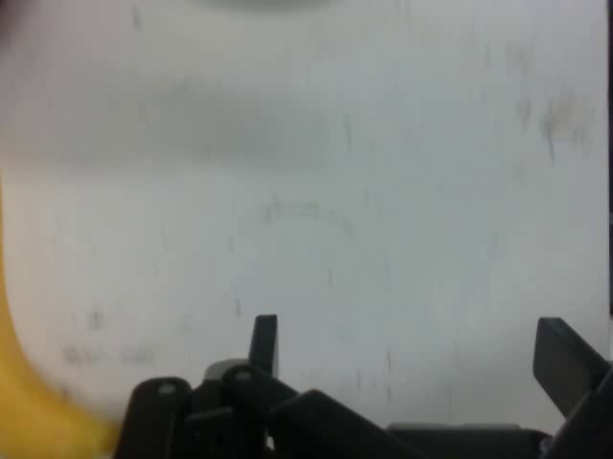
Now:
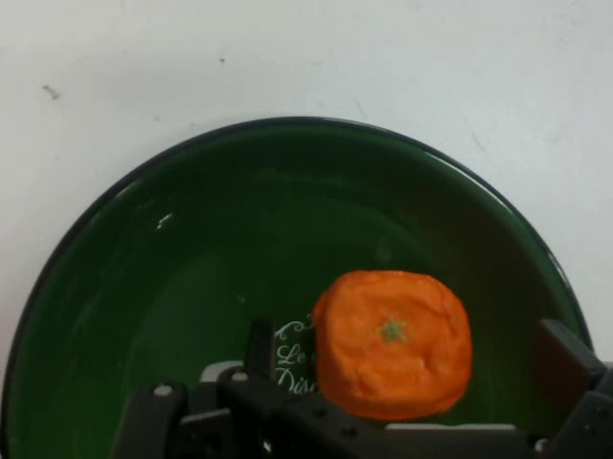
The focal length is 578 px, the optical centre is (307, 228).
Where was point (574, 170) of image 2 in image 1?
out of view
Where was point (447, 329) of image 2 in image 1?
out of view
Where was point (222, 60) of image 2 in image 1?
out of view
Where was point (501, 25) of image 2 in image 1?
out of view
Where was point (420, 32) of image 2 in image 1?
out of view
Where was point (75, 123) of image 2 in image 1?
out of view
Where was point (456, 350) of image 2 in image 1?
out of view
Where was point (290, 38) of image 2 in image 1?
out of view
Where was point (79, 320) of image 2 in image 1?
out of view
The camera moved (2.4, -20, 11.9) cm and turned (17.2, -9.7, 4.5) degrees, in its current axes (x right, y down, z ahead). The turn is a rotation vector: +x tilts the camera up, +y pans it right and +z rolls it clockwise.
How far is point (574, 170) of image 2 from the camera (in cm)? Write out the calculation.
Same point in image 1: out of view, so can't triangulate
Depth ≈ 26.6 cm
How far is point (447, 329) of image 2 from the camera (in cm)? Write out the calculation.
Same point in image 1: out of view, so can't triangulate
Depth ≈ 21.5 cm
